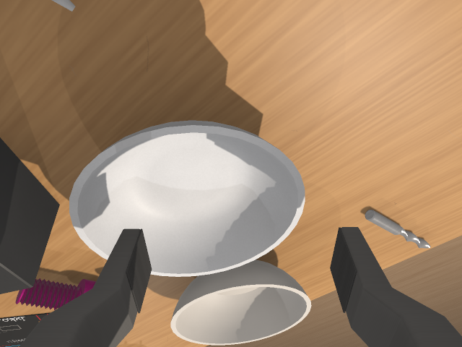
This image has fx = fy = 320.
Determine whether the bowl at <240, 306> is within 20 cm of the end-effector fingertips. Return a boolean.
True
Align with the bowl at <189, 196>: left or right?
Left
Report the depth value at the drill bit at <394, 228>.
About 20.5 cm
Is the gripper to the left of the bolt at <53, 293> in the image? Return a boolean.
False
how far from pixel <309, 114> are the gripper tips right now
About 6.5 cm
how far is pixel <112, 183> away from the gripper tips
About 6.2 cm
